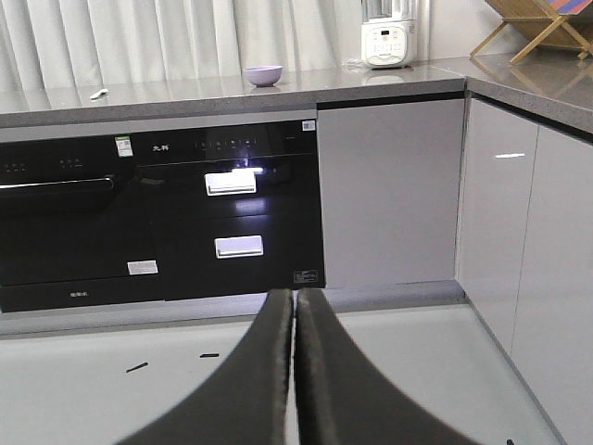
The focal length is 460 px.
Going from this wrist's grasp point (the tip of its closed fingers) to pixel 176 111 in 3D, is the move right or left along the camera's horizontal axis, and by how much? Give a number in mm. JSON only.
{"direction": "left", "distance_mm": 355}

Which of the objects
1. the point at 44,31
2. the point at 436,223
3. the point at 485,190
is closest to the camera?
the point at 485,190

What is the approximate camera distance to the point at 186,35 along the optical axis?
191.6 cm

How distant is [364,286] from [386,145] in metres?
0.525

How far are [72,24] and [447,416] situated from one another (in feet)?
6.364

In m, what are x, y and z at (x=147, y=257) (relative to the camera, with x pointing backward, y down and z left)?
(-1.594, 0.166, 0.505)

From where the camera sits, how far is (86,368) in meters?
1.522

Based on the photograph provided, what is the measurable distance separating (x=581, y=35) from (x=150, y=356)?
1.754m

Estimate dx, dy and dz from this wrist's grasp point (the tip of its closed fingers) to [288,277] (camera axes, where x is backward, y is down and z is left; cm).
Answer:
(-152.5, 21.5, 2.2)

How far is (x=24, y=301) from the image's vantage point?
1.645 metres

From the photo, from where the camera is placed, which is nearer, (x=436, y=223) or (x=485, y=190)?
(x=485, y=190)

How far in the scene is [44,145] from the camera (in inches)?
56.38

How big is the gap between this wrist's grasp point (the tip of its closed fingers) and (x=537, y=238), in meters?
1.074

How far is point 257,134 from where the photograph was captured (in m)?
1.437

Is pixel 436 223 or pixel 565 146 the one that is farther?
pixel 436 223

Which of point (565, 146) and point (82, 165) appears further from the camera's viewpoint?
point (82, 165)

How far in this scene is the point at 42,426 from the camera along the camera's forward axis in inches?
50.89

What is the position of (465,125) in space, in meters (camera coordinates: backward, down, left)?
(-1.416, -0.256, -0.523)

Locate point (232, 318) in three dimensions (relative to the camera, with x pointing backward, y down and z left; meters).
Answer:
(-1.706, 0.404, 0.231)

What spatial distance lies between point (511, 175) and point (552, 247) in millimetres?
230

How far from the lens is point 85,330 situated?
5.616 feet

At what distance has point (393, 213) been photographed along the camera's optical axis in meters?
1.547

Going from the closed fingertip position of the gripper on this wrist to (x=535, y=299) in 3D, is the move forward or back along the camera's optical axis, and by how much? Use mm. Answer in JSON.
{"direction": "forward", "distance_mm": 961}

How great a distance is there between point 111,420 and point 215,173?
0.770m

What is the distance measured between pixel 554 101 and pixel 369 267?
857 millimetres

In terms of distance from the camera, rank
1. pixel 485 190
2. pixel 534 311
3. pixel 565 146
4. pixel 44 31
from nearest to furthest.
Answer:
pixel 565 146
pixel 534 311
pixel 485 190
pixel 44 31

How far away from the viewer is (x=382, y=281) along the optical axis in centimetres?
165.5
